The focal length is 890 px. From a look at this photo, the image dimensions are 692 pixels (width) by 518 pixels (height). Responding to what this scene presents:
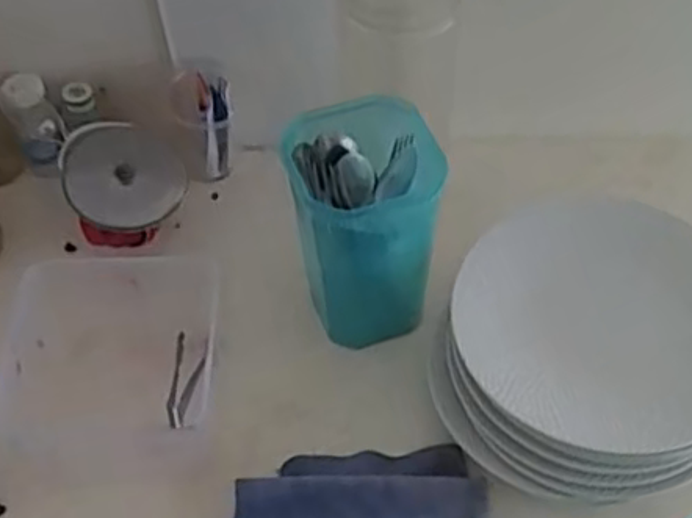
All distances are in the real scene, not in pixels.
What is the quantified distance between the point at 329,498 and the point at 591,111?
1.528 feet

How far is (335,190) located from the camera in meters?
0.614

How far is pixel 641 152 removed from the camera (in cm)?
83.7

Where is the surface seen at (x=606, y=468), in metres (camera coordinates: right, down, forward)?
(0.166, 0.134, 0.556)

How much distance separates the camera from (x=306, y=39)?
0.760 m

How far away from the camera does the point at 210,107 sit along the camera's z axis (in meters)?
0.766

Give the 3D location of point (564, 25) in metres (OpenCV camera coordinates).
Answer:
(0.193, -0.205, 0.790)

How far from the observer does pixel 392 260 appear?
628 mm

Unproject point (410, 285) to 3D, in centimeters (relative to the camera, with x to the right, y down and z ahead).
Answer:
(4.9, 2.0, 66.1)

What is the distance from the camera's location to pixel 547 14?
78.0 centimetres

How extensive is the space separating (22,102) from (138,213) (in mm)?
148

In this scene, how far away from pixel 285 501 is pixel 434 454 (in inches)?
4.43

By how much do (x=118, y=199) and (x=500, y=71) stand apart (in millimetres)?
357

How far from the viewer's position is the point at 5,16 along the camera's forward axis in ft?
2.422

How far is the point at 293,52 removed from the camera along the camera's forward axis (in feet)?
2.523

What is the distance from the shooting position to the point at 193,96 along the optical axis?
0.779m

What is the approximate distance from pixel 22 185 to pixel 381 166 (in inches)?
15.19

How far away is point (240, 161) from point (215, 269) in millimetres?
192
